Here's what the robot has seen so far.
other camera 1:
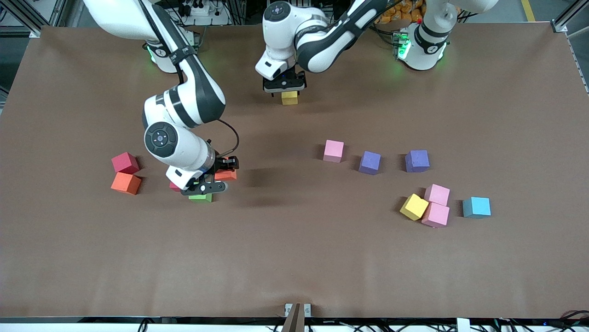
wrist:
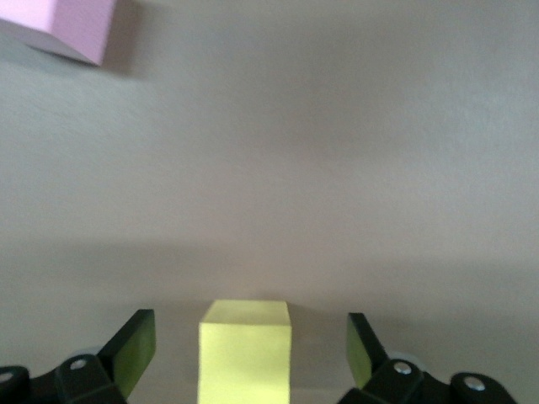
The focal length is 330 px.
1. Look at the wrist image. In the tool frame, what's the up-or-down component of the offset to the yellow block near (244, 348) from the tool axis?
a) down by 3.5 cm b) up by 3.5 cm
a)
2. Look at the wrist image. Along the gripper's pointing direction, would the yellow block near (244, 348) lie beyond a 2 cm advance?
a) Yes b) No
a)
